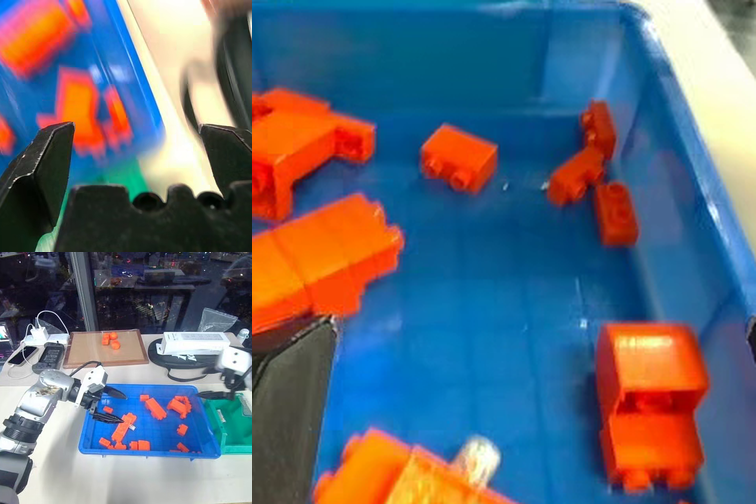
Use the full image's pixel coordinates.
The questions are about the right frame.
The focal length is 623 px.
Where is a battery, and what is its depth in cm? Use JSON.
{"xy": [479, 460], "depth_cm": 19.2}
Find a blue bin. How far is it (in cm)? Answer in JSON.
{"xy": [706, 227], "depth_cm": 20.7}
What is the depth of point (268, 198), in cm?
25.7
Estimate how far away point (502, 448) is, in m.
0.210
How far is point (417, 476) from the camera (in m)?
0.178
